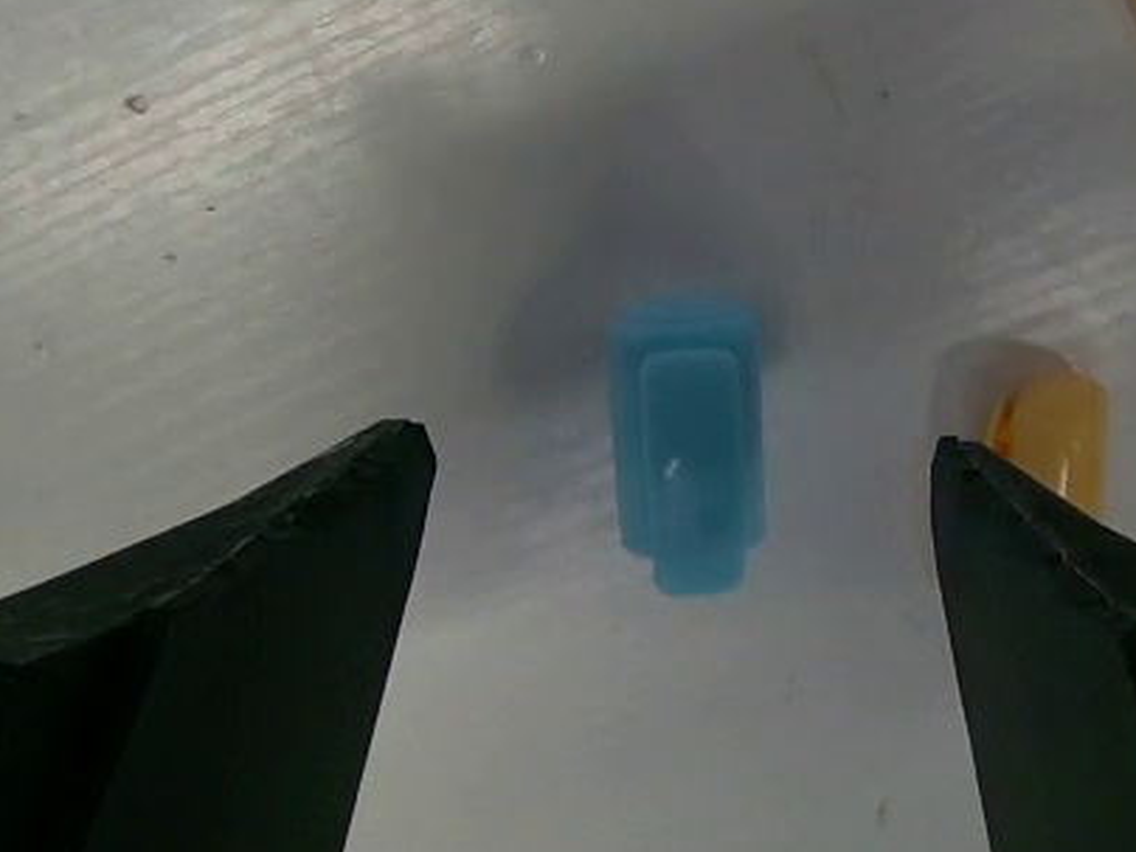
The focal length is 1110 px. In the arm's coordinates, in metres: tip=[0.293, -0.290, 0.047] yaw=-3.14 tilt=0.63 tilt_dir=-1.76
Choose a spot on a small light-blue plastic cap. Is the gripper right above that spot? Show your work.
Small light-blue plastic cap: at (690, 350)
Where the gripper would land: (658, 404)
Gap right in the picture ≈ 0.005 m
Gap up in the picture ≈ 0.008 m
Picture right, in the arm's axes = (cos(yaw), sin(yaw)) = (cos(-3.14), sin(-3.14)) = (-1.000, -0.002)
Picture up, in the arm's axes = (-sin(yaw), cos(yaw)) = (0.002, -1.000)
Move = gap right · picture right + gap up · picture up = 0.005 · (-1.000, -0.002) + 0.008 · (0.002, -1.000) = (-0.005, -0.008) m
New position = tip + move = (0.293, -0.290) + (-0.005, -0.008) = (0.288, -0.298) m
Length of the move = √((-0.005)² + (-0.008)²) = 0.009 m
Lined up (within 0.02 m)? 0.009 < 0.02, so yes
